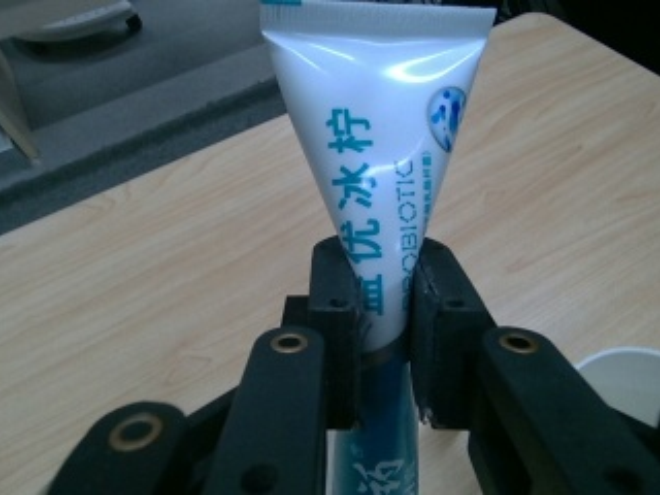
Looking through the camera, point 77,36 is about 156.5 cm away.
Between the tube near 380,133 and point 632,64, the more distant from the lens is point 632,64.
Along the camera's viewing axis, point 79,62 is 157.3 cm out.
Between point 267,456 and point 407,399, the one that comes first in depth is point 267,456.
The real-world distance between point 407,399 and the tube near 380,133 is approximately 5.6 cm.
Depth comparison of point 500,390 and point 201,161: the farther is point 201,161.
